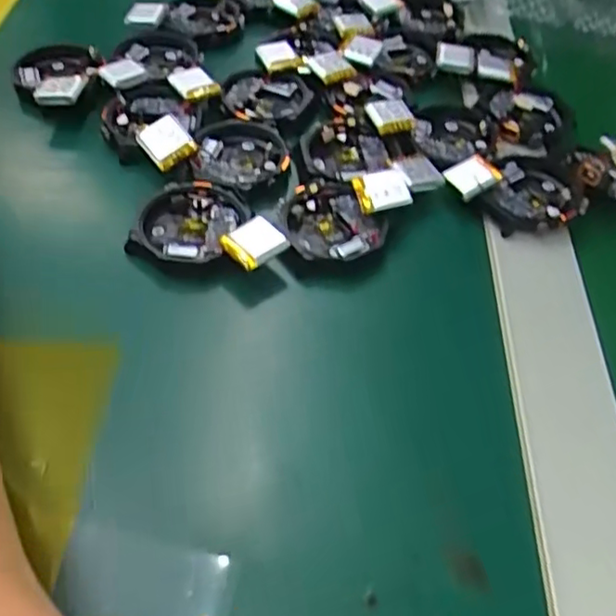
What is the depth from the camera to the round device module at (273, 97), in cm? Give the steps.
Opposite edges: (222, 92), (312, 100)
Actual size across the line of sight ≈ 4.8 cm
Size in the image = √((312 - 222)² + (100 - 92)²) = 90 px
Focal length ≈ 630 px
Distance = focal length × actual size / size in the image = 630 × 4.8 / 90 = 33.6 cm
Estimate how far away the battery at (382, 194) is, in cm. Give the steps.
Opposite edges: (356, 196), (407, 184)
Actual size across the line of sight ≈ 2.4 cm
Size in the image = √((407 - 356)² + (196 - 184)²) = 52 px
Distance = focal length × actual size / size in the image = 630 × 2.4 / 52 = 29.1 cm
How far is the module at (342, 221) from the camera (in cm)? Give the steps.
Opposite edges: (285, 219), (387, 220)
Actual size across the line of sight ≈ 4.6 cm
Size in the image = √((387 - 285)² + (220 - 219)²) = 102 px
Distance = focal length × actual size / size in the image = 630 × 4.6 / 102 = 28.4 cm
